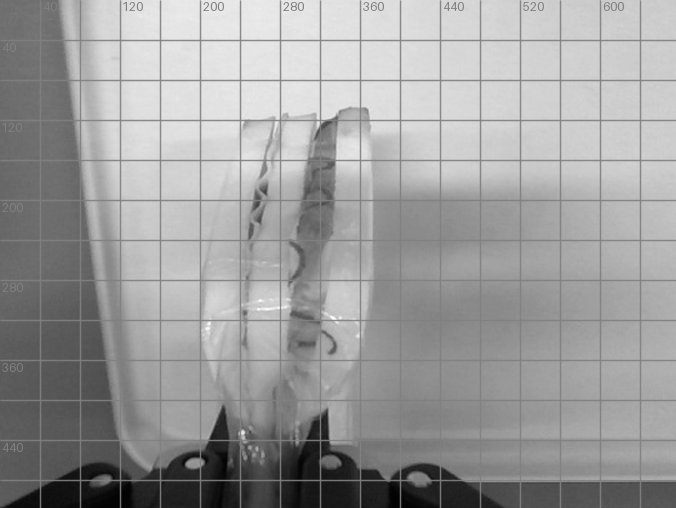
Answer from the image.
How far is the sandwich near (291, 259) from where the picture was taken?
about 0.166 meters

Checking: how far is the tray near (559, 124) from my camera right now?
about 0.241 meters

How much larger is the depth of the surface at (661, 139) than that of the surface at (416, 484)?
about 0.136 meters

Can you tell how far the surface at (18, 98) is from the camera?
about 0.235 meters

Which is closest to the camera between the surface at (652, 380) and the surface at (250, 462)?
the surface at (250, 462)

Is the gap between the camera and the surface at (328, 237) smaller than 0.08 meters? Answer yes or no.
no

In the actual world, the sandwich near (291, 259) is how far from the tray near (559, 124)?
about 0.150 meters

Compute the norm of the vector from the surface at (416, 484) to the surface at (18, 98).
about 0.238 meters

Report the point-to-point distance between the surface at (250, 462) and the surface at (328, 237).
about 0.071 meters

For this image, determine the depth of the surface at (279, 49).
about 0.230 meters

